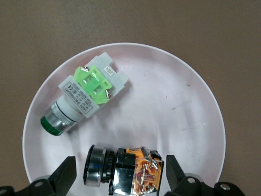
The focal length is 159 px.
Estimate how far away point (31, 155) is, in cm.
14.6
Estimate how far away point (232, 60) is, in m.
0.164
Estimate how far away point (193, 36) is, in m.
0.163
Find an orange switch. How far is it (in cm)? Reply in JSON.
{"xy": [126, 169], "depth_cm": 13.5}
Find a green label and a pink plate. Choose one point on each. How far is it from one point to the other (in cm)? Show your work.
Green label: pixel (88, 91), depth ≈ 13.1 cm
Pink plate: pixel (175, 102), depth ≈ 16.1 cm
Offset across the image ≈ 8.1 cm
Depth offset = 16.1 - 13.1 = 3.0 cm
Total distance = √(offset across the image² + depth offset²) = √(8.1² + 3.0²) = 8.6 cm
